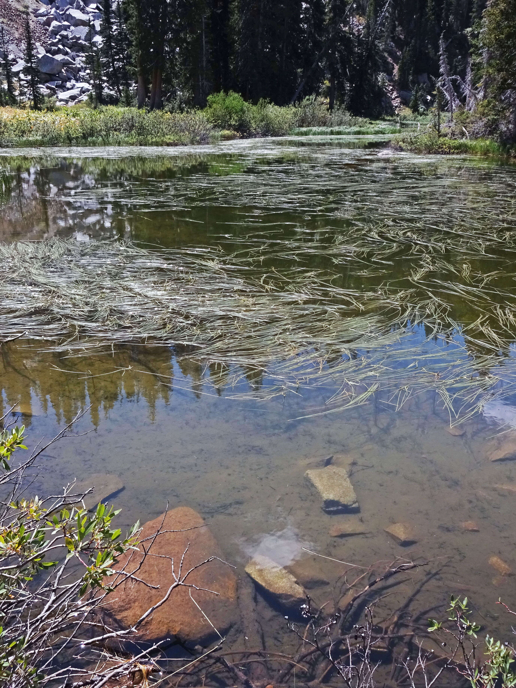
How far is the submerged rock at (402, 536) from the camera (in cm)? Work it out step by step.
Edges: (392, 524), (413, 543)
Actual span ≈ 12.6 cm
Span in the image = √((413 − 392)² + (543 − 524)²) = 28 px
Focal length ≈ 540 px
Depth = focal length × actual span ÷ span in the image = 540 × 12.6 ÷ 28 = 243.0 cm
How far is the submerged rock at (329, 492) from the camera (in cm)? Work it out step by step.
Edges: (324, 467), (343, 513)
Actual span ≈ 24.7 cm
Span in the image = √((343 − 324)² + (513 − 467)²) = 50 px
Depth = focal length × actual span ÷ span in the image = 540 × 24.7 ÷ 50 = 266.8 cm
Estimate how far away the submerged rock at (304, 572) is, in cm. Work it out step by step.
Edges: (295, 559), (317, 586)
Actual span ≈ 14.3 cm
Span in the image = √((317 − 295)² + (586 − 559)²) = 35 px
Depth = focal length × actual span ÷ span in the image = 540 × 14.3 ÷ 35 = 220.6 cm
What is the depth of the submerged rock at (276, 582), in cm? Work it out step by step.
Edges: (251, 558), (305, 604)
Actual span ≈ 28.2 cm
Span in the image = √((305 − 251)² + (604 − 558)²) = 71 px
Depth = focal length × actual span ÷ span in the image = 540 × 28.2 ÷ 71 = 214.5 cm
